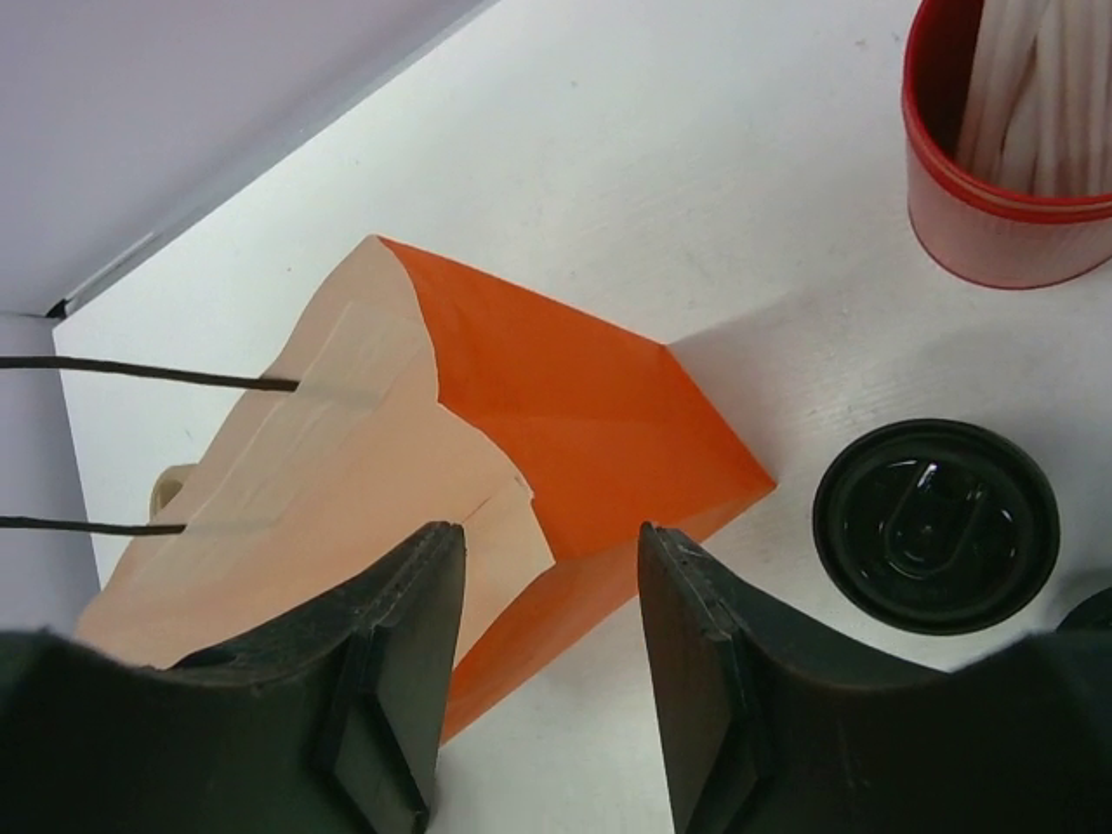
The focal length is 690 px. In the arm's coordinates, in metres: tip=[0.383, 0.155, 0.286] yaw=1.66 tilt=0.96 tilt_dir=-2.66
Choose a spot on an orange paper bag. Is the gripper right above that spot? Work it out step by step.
Orange paper bag: at (461, 398)
Going straight down, the gripper lands at: (775, 442)
Gap right in the image ≈ -0.038 m
Gap up in the image ≈ 0.022 m
Image right, in the arm's axes = (cos(yaw), sin(yaw)) = (cos(1.66), sin(1.66)) = (-0.089, 0.996)
Image up, in the arm's axes = (-sin(yaw), cos(yaw)) = (-0.996, -0.089)
Move = gap right × image right + gap up × image up = -0.038 × (-0.089, 0.996) + 0.022 × (-0.996, -0.089) = (-0.019, -0.040) m
New position = tip + move = (0.383, 0.155) + (-0.019, -0.040) = (0.364, 0.115) m
Distance to move = √((-0.019)² + (-0.040)²) = 0.044 m
Lined up (within 0.02 m)? 0.044 ≥ 0.02, so no
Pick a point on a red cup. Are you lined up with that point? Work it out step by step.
Red cup: at (1001, 238)
Going straight down, the gripper lands at: (775, 442)
Gap right in the image ≈ 0.101 m
Gap up in the image ≈ 0.086 m
Image right, in the arm's axes = (cos(yaw), sin(yaw)) = (cos(1.66), sin(1.66)) = (-0.089, 0.996)
Image up, in the arm's axes = (-sin(yaw), cos(yaw)) = (-0.996, -0.089)
Move = gap right × image right + gap up × image up = 0.101 × (-0.089, 0.996) + 0.086 × (-0.996, -0.089) = (-0.095, 0.093) m
New position = tip + move = (0.383, 0.155) + (-0.095, 0.093) = (0.288, 0.248) m
Distance to move = √((-0.095)² + 0.093²) = 0.133 m
Lined up (within 0.02 m)? 0.133 ≥ 0.02, so no
